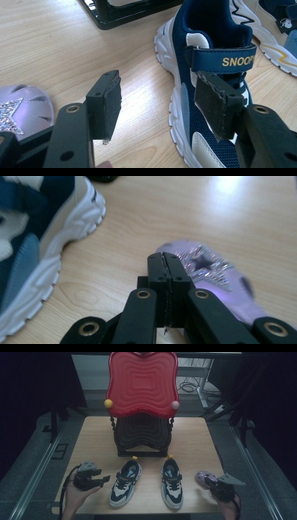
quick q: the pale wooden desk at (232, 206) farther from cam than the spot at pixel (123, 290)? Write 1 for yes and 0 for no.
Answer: 1
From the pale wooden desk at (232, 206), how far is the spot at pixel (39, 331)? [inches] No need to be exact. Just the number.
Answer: 11
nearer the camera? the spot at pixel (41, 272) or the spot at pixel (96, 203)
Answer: spot at pixel (41, 272)
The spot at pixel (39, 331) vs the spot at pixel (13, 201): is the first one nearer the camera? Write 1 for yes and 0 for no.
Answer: 0
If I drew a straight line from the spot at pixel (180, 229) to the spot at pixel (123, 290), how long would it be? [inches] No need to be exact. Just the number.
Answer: 4
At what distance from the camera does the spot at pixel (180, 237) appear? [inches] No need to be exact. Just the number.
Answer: 8
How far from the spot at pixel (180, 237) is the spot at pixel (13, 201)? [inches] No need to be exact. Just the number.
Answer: 6
